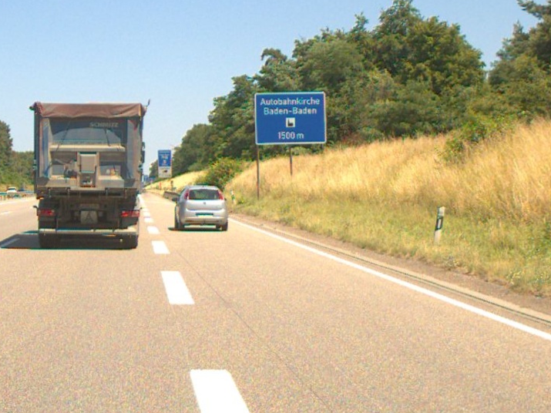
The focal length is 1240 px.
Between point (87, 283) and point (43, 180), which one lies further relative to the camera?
point (43, 180)

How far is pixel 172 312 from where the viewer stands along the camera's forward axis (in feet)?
49.9

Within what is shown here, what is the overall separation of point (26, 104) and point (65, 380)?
61.0ft

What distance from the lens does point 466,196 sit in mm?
30307

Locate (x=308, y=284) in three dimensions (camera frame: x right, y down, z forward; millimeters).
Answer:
(512, 1173, 19895)

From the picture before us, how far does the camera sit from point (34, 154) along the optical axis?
27547 mm

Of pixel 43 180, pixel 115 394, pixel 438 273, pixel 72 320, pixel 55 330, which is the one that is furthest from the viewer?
pixel 43 180

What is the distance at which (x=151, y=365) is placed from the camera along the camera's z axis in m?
10.7

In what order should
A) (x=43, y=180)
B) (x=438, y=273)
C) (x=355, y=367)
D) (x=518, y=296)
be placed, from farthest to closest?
(x=43, y=180) > (x=438, y=273) > (x=518, y=296) > (x=355, y=367)

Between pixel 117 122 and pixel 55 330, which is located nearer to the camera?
pixel 55 330

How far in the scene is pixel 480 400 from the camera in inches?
364

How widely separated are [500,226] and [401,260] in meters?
2.84

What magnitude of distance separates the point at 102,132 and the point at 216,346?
16.4 metres

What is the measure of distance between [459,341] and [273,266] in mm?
11697

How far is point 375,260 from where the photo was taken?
87.7 ft

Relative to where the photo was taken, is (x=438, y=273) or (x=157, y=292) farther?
(x=438, y=273)

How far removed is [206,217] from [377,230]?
9.42 metres

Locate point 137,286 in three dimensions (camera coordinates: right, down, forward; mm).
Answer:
(-2144, 1183, 19326)

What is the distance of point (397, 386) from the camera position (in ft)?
32.3

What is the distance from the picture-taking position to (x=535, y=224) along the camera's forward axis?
22827 millimetres

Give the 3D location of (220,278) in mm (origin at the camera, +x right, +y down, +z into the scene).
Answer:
(-917, 1141, 20717)

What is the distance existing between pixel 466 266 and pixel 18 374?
13.5 metres

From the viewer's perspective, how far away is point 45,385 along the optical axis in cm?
949
